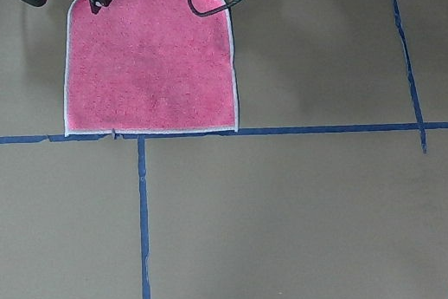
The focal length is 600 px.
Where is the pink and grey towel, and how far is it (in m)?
(138, 59), 0.884 m
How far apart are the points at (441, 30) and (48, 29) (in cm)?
59.9
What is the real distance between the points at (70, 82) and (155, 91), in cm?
12.2
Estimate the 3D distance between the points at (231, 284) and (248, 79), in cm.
28.4
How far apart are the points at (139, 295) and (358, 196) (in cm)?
31.7
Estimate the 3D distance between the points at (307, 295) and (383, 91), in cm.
31.2
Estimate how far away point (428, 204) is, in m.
0.813
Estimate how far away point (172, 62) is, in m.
0.879
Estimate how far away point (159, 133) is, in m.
0.836
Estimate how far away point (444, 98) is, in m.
0.881
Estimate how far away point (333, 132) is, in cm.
84.8
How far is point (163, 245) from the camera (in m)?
0.775
